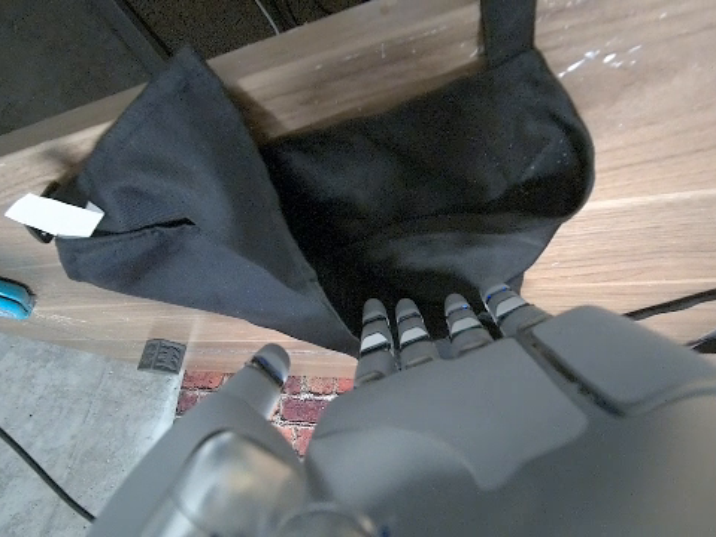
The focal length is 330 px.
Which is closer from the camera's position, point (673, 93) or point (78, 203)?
point (673, 93)

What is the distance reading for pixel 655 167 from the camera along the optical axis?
0.154 metres

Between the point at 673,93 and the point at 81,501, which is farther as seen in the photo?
the point at 81,501

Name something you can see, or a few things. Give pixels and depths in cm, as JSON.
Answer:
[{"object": "apron", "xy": [396, 194], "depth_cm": 17.5}]

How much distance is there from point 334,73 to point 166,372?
2.251ft

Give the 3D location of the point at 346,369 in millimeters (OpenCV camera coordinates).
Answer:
(-22, 201, 716)

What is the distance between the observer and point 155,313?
1.627ft

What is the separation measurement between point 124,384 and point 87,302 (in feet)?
2.402

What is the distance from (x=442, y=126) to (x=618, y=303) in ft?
0.822

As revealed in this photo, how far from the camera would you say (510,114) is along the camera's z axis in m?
0.136

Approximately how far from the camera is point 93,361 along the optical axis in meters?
0.983

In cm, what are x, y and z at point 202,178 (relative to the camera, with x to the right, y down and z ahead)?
(-7.6, -4.0, 16.8)

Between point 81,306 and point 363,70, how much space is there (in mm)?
567

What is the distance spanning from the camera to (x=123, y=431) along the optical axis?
3.401 ft

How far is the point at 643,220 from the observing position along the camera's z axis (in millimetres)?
185

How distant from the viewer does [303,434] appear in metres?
0.852

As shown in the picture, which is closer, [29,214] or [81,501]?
[29,214]

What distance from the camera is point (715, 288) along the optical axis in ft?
0.805
